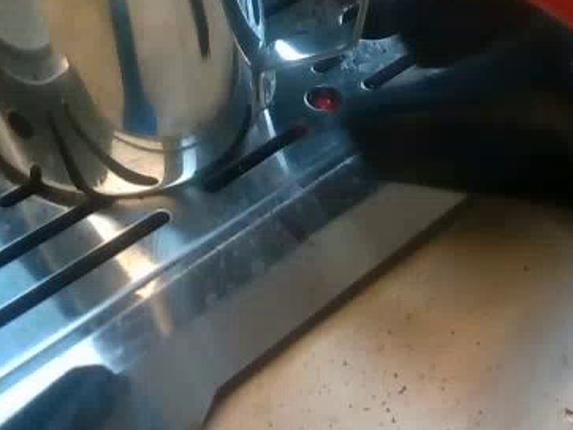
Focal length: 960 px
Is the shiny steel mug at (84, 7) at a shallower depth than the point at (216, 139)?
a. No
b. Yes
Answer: b
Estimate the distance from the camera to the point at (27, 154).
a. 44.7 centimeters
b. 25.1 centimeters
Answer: b
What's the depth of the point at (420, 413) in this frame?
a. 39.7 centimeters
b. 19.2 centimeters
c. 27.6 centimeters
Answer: c
